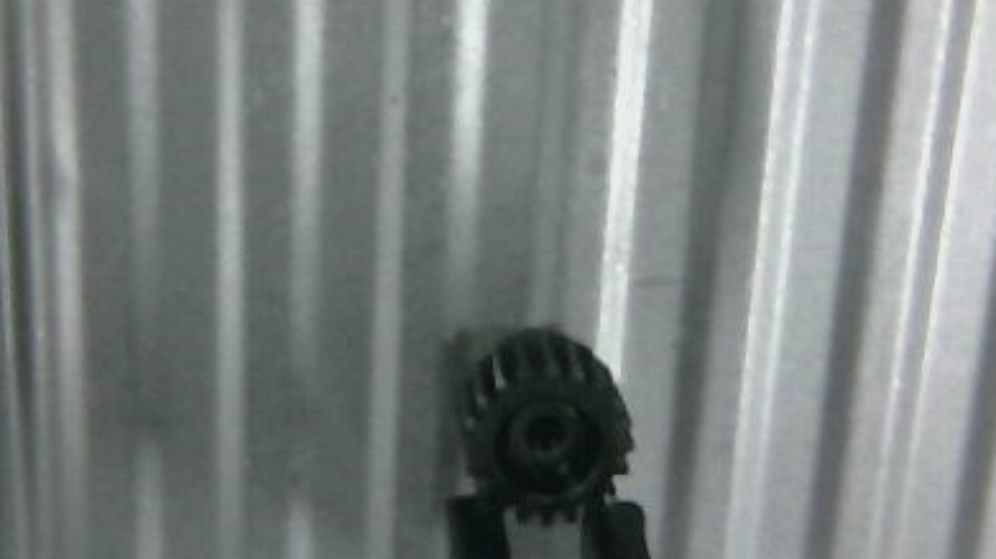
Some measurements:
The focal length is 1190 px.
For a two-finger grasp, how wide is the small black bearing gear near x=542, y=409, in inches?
0.8 inches
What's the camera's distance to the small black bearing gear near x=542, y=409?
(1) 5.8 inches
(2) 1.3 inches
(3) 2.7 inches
1
